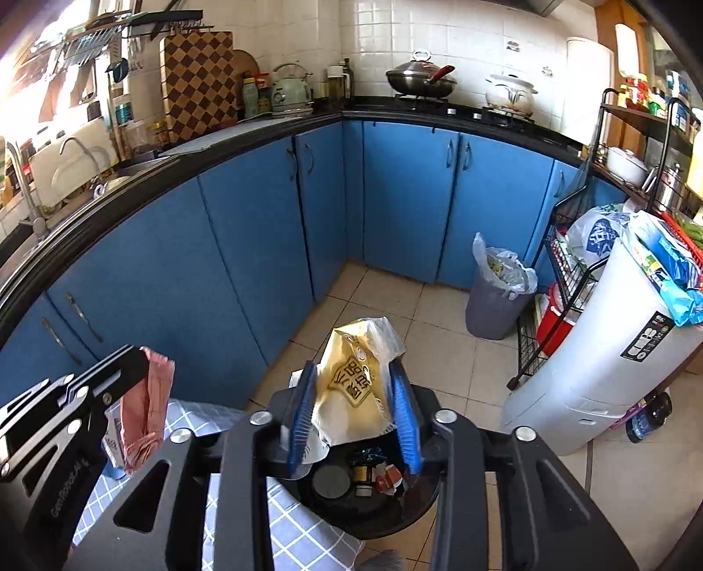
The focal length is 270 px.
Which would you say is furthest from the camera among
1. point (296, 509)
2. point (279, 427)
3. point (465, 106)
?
point (465, 106)

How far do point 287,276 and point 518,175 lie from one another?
3.039ft

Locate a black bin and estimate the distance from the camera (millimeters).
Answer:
(373, 514), 377 millimeters

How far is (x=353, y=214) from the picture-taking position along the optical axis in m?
1.203

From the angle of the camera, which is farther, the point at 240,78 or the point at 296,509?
the point at 240,78

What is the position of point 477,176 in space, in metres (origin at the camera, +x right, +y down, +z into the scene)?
(0.473, -0.457, 0.863)

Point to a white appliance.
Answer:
(606,359)

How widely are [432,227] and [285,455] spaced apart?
44.50 inches

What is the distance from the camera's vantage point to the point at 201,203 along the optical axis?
0.482 m

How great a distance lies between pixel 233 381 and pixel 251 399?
168 millimetres

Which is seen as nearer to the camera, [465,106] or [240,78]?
[240,78]

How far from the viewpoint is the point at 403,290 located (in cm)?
128.2

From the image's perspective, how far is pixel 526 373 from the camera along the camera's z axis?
0.799 m

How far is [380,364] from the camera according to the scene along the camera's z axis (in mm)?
105

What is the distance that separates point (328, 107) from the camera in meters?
1.124

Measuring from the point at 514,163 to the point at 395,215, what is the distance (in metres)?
0.554

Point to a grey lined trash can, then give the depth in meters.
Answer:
(497, 298), 0.889 meters

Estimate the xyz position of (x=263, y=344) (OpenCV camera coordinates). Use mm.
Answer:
(-294, 155, 865)

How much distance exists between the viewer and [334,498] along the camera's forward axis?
396 millimetres

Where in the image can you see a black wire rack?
(567, 280)

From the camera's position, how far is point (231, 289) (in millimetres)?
650
